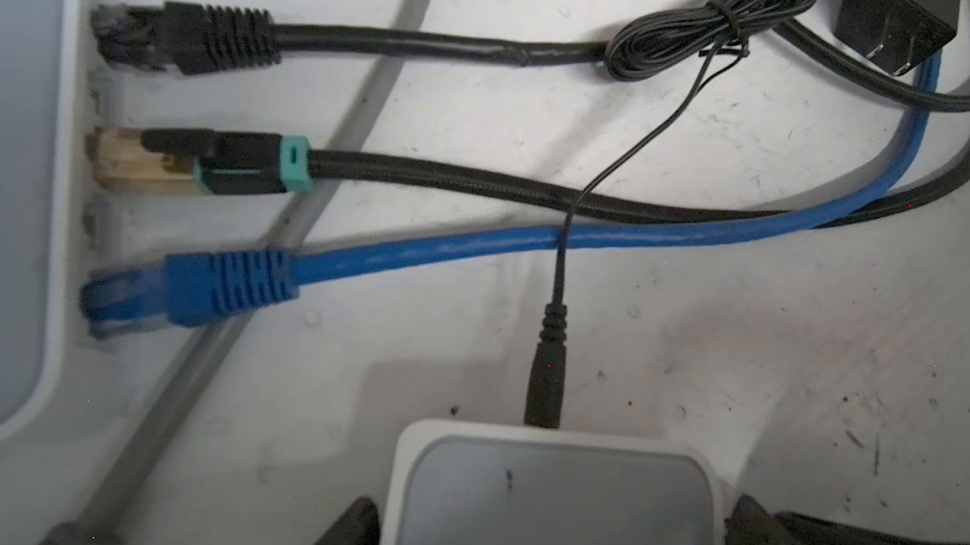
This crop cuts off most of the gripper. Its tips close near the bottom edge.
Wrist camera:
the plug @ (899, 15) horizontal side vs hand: Right.
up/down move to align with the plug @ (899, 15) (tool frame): Up 8.8 cm.
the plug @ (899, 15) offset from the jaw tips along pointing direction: 13.3 cm.
